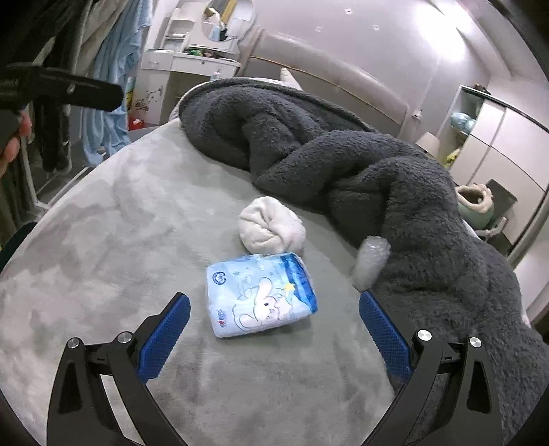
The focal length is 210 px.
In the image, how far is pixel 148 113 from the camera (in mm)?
1219

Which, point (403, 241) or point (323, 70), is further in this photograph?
point (323, 70)

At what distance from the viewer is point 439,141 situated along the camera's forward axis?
1.55 meters

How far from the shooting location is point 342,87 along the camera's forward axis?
4.392 feet

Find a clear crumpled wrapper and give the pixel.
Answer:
(370, 260)

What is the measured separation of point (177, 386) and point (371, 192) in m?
0.26

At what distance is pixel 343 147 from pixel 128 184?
280 mm

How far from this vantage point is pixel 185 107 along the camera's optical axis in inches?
14.60

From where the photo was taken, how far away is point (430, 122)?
1.59m

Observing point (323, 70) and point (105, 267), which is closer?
point (105, 267)

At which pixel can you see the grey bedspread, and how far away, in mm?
[103, 240], 146 mm

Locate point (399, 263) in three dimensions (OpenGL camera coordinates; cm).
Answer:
(13.3, -3.5, -19.3)

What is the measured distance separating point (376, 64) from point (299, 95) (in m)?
1.78

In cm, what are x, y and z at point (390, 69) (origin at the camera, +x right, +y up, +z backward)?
(108.5, 151.1, -129.5)

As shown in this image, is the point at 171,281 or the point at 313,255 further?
the point at 313,255

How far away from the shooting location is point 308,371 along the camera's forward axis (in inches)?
5.23

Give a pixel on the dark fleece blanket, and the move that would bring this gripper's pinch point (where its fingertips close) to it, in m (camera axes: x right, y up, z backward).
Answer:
(395,192), offset (0.125, 0.077, -0.061)

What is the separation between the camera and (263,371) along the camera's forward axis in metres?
0.12

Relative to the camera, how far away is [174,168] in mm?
276

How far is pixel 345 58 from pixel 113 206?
1.98 meters
